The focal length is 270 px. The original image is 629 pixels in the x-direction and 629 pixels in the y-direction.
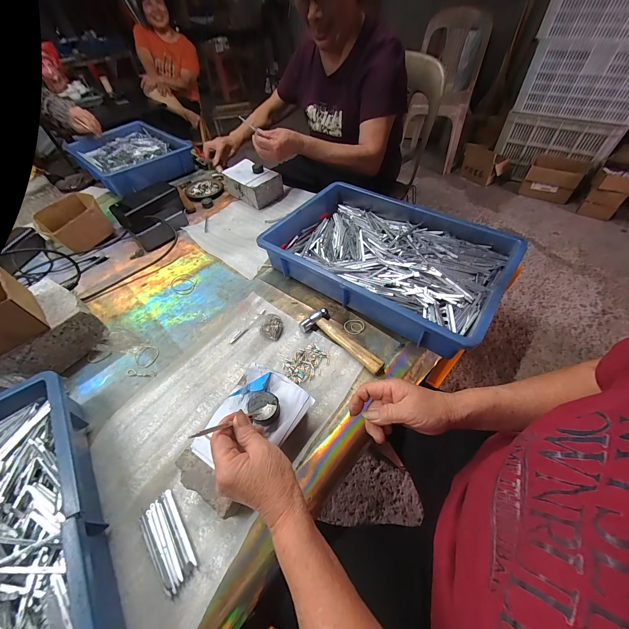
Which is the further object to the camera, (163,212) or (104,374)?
(163,212)

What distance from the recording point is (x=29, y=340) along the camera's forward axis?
39.3cm

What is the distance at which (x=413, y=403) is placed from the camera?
29.9cm

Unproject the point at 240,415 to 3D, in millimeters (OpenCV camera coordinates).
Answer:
(-82, 112, 299)

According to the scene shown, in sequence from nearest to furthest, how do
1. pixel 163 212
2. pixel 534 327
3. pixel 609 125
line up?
pixel 163 212 < pixel 534 327 < pixel 609 125

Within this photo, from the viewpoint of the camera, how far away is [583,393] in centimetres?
28.5

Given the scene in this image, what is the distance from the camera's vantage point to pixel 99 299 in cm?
55.1

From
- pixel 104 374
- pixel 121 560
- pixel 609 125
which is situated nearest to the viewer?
pixel 121 560

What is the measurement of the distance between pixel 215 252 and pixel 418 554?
637 millimetres

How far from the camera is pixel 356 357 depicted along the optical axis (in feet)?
1.441

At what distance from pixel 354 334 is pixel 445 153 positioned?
1.581m

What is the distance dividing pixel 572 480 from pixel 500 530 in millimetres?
71

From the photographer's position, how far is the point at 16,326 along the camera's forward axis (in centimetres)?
37.5

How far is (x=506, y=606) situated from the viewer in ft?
0.581

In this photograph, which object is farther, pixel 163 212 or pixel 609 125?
pixel 609 125

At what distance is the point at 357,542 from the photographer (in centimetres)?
38.0

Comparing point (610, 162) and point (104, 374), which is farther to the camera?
point (610, 162)

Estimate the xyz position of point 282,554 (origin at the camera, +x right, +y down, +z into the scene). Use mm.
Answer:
(-28, 209, 234)

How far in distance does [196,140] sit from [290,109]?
48.15 inches

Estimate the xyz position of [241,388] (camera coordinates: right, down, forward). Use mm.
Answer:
(-101, 104, 376)

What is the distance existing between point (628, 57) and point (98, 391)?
196.0 cm

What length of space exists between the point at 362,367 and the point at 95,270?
615 millimetres

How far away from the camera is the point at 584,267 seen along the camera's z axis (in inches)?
44.75
